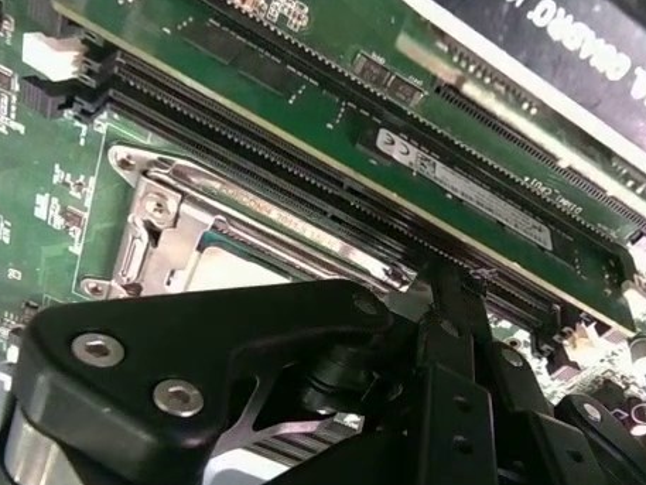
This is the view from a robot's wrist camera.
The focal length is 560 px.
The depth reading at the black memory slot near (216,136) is 14.1 centimeters.
